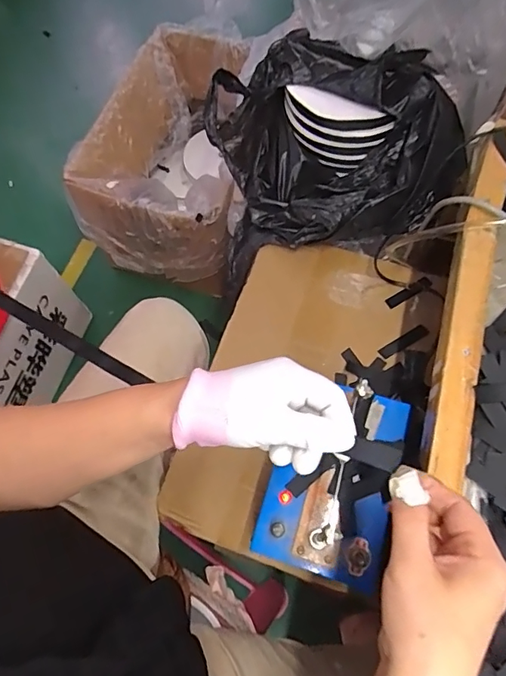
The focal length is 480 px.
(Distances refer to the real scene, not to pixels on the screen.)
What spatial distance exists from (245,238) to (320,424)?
18.86 inches

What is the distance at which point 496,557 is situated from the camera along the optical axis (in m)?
0.267

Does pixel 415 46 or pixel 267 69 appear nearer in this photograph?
pixel 415 46

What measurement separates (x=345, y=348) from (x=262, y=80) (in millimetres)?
429

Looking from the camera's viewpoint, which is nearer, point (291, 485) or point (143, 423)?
point (143, 423)

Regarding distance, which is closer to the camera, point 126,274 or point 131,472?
point 131,472

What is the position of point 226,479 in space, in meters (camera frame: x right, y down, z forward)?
(-0.031, 0.171, 0.576)

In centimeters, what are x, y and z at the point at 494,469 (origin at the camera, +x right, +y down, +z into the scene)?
(19.4, 10.5, 38.3)

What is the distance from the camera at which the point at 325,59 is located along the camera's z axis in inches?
27.23

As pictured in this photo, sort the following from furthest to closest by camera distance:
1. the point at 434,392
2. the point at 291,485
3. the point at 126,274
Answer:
the point at 126,274 → the point at 291,485 → the point at 434,392

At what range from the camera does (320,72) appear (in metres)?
0.690

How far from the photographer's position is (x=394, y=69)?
2.175 feet

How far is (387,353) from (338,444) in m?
0.333

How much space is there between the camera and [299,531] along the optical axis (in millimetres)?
435

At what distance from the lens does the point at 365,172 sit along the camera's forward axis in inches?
28.18

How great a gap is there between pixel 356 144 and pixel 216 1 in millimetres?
1398

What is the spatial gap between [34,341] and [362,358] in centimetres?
70.7

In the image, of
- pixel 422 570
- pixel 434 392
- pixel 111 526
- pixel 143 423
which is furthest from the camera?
pixel 111 526

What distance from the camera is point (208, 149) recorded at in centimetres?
127.5

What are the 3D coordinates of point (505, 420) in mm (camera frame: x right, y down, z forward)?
(212, 69, 399)

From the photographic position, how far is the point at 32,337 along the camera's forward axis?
0.987 m

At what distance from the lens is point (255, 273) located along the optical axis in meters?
0.685

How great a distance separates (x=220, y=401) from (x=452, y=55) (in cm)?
55.7
